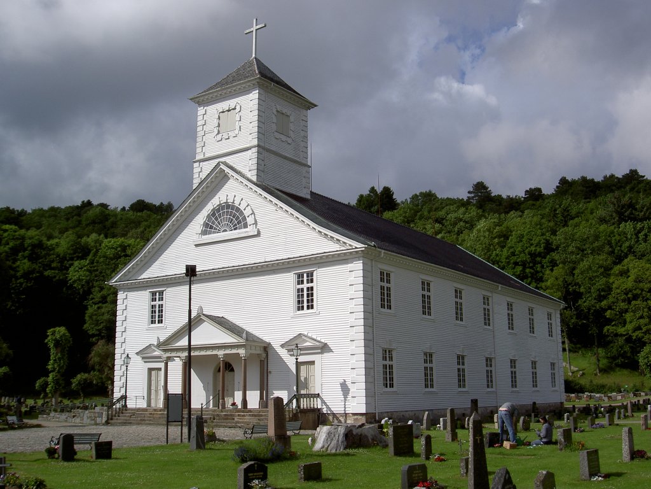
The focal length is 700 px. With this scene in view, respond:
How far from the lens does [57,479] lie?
14688mm

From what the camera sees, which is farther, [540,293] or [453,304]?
[540,293]

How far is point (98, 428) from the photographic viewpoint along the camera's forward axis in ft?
97.3

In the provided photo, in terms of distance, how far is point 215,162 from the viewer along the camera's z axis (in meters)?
35.3

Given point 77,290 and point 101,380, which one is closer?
point 101,380

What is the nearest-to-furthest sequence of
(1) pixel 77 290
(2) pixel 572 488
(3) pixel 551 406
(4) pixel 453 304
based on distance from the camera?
(2) pixel 572 488, (4) pixel 453 304, (3) pixel 551 406, (1) pixel 77 290

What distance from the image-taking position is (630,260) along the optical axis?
69062 millimetres

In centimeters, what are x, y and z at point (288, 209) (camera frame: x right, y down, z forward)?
(-160, -154, 3069)

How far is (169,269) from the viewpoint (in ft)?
114

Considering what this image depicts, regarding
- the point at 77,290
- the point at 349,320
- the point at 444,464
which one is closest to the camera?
the point at 444,464

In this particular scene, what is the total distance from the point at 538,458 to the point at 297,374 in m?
12.5

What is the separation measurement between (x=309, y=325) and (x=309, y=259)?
2.79 m

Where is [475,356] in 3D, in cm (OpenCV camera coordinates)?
(760, 566, 3569)

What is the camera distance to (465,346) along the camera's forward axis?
114ft

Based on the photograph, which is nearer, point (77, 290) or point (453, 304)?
point (453, 304)

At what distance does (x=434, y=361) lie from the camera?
32.2 m

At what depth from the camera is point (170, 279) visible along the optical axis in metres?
34.5

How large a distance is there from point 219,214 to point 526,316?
20.2 m

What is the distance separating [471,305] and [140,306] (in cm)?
1692

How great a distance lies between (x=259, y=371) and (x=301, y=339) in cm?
256

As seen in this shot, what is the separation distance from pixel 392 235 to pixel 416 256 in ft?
12.9

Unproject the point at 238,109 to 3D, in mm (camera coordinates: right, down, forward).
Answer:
(-4377, -6765, 35219)

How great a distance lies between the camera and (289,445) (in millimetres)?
18344
